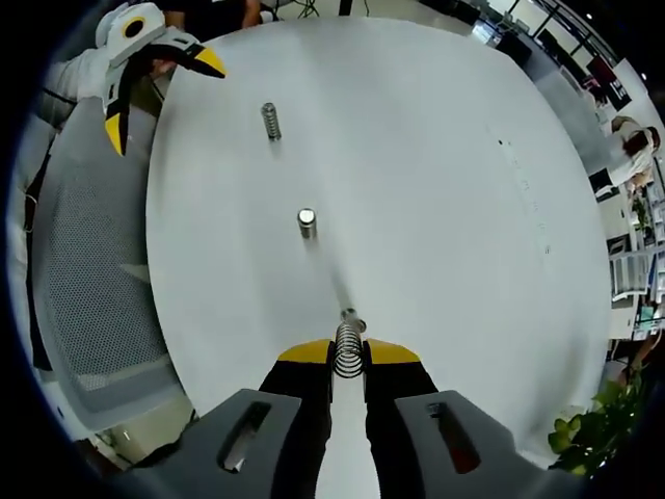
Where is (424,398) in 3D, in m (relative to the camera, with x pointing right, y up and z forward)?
(0.026, -0.047, 0.053)

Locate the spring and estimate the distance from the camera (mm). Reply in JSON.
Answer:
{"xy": [348, 348], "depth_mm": 116}

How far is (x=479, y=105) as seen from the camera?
313 millimetres

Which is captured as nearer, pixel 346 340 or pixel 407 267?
pixel 346 340

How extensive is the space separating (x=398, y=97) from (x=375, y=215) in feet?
0.699

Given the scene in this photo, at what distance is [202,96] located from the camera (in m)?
0.248

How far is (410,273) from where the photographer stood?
22.9cm

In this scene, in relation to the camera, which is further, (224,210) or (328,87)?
(328,87)

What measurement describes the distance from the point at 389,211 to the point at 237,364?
236 millimetres

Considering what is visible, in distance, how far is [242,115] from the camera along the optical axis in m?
0.245

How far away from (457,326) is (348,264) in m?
0.152

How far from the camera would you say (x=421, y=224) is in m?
0.241

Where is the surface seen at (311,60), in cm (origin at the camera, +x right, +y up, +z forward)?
(-5.2, 32.5, 28.2)

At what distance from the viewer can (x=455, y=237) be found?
0.800 ft

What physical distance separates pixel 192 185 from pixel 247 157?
0.079 meters

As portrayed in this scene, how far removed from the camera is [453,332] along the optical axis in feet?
0.728

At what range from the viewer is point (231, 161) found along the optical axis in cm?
23.1

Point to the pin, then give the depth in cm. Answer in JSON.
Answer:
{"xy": [352, 315], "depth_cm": 21.2}

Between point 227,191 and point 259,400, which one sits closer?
point 259,400
